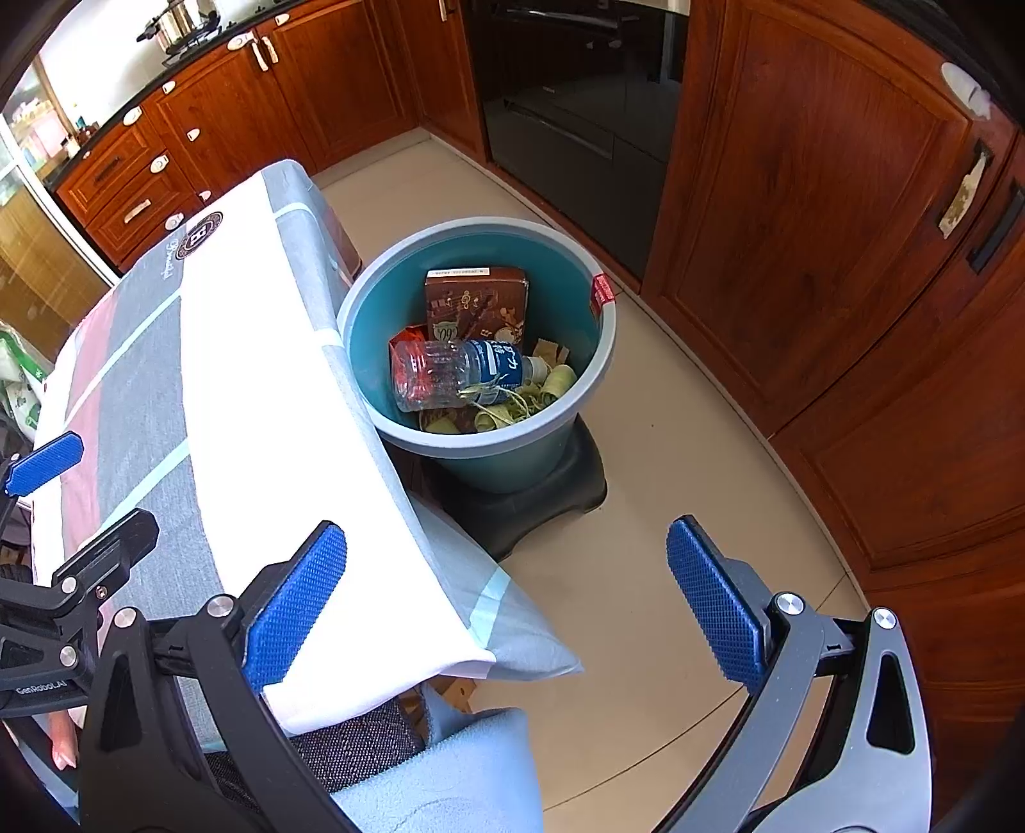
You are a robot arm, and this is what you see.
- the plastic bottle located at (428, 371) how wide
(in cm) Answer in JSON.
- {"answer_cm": 6.0}
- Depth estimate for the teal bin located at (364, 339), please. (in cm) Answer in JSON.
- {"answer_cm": 34.7}
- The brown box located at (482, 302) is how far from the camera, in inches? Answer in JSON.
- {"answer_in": 15.3}
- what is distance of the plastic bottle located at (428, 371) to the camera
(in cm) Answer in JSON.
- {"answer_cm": 37.4}
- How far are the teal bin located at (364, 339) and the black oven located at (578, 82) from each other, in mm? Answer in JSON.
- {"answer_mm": 542}
